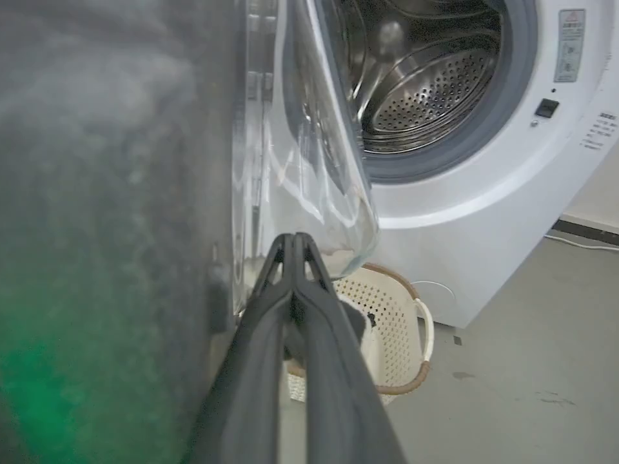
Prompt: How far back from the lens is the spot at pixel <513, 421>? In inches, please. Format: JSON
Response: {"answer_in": 22.6}

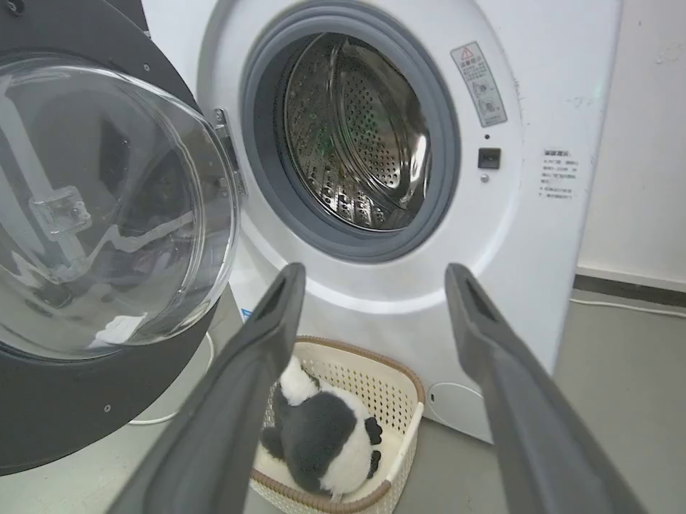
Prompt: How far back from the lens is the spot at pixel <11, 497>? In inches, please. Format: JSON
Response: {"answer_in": 25.0}

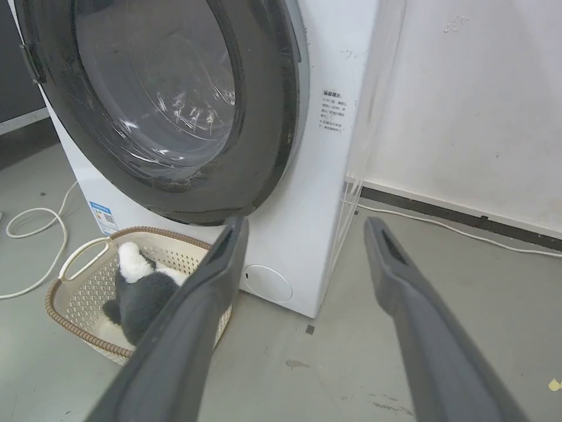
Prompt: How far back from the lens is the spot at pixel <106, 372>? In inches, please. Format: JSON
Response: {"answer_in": 21.8}

